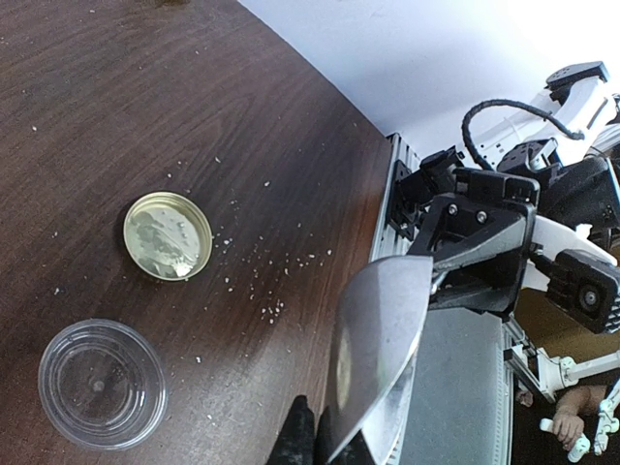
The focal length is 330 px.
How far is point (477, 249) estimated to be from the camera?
0.529 feet

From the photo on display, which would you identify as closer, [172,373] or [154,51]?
[172,373]

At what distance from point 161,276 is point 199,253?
0.045 meters

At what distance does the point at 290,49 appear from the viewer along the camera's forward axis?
1.896 feet

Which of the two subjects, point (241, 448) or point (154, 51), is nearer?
point (241, 448)

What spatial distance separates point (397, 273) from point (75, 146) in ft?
0.998

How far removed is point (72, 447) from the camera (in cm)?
15.5

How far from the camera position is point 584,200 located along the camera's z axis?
19.0 centimetres

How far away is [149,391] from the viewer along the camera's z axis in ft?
0.706

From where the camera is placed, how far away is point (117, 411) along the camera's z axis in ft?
0.626

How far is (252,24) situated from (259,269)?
498 mm

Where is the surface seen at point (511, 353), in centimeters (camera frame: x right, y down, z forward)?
(48.6, 27.9, 69.0)

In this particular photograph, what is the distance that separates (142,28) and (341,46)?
40.9 cm

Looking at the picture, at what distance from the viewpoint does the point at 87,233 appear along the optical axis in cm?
22.8

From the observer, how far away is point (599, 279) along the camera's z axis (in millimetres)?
127

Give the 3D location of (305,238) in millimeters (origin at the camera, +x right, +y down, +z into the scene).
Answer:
(-15, -4, 399)

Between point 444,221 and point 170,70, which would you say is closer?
point 444,221

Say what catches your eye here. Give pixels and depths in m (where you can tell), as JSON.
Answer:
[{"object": "gold lid", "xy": [168, 235], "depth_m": 0.278}, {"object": "empty clear cup", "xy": [102, 383]}]
